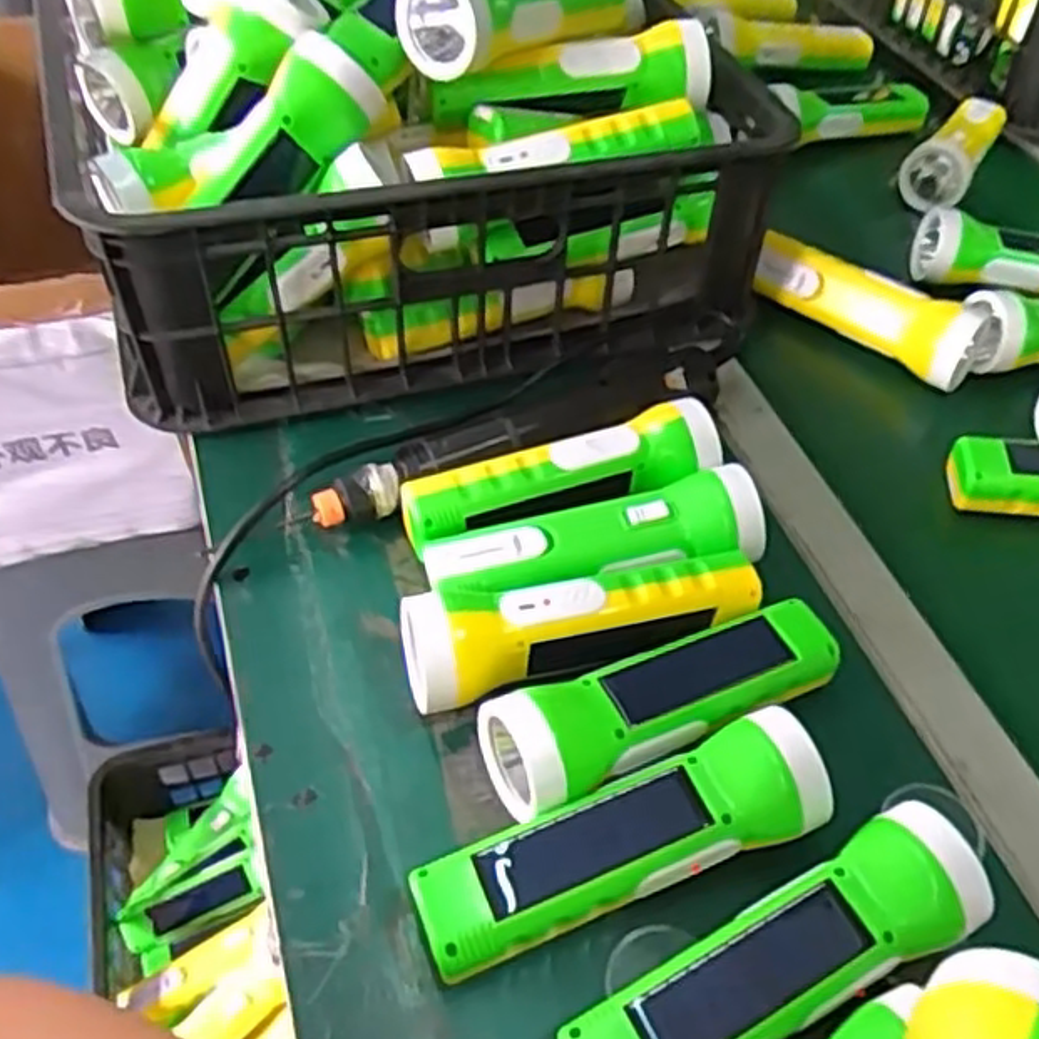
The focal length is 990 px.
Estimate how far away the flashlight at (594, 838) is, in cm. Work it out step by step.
Edges: (419, 927), (820, 757)
Physical size ~ 17.8 cm
Size in the image = sqrt((820 - 419)**2 + (927 - 757)**2) = 436 px
Distance from the camera = focal length * physical size / size in the image = 990 * 17.8 / 436 = 40.4 cm
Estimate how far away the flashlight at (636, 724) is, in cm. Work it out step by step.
Edges: (486, 772), (822, 622)
Physical size ~ 16.8 cm
Size in the image = sqrt((822 - 486)**2 + (772 - 622)**2) = 368 px
Distance from the camera = focal length * physical size / size in the image = 990 * 16.8 / 368 = 45.2 cm
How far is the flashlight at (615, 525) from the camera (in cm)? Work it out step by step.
Edges: (423, 551), (763, 510)
Physical size ~ 17.3 cm
Size in the image = sqrt((763 - 423)**2 + (551 - 510)**2) = 342 px
Distance from the camera = focal length * physical size / size in the image = 990 * 17.3 / 342 = 50.1 cm
